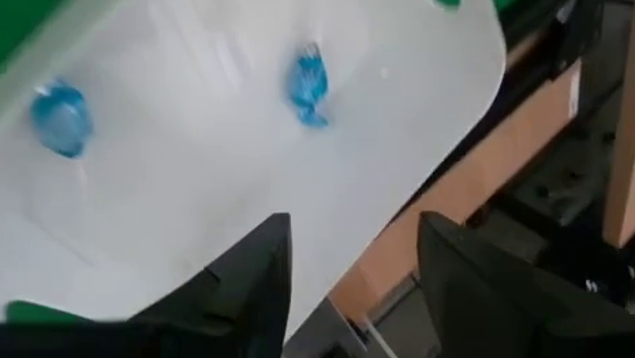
Which one's further back, the surface at <265, 197> or the surface at <144, 190>?
The surface at <265, 197>.
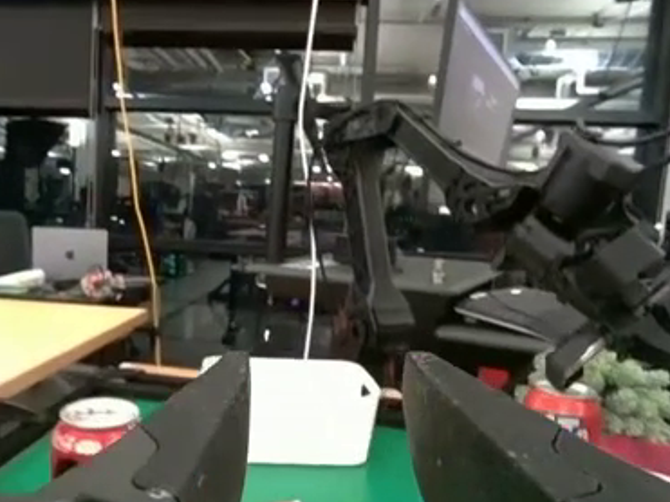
Which one's further back, the surface at <51, 183> or the surface at <463, 167>?
The surface at <51, 183>.
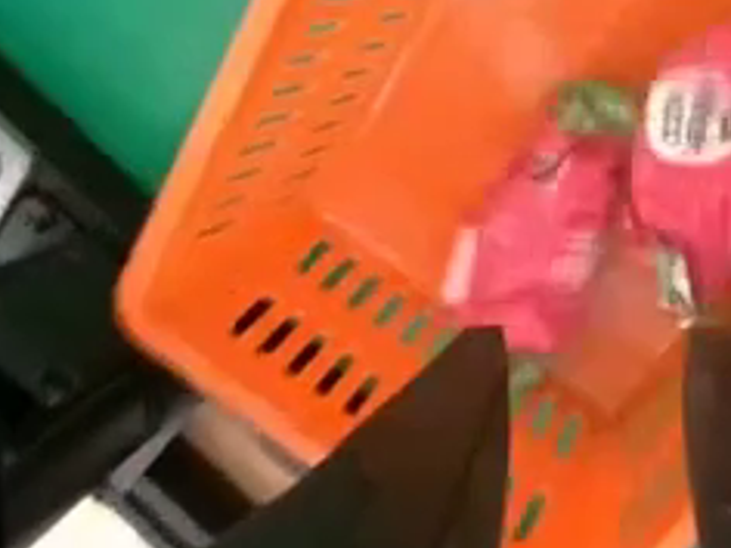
Which one's further back, the surface at <54, 109> or the surface at <416, 38>?
The surface at <54, 109>.
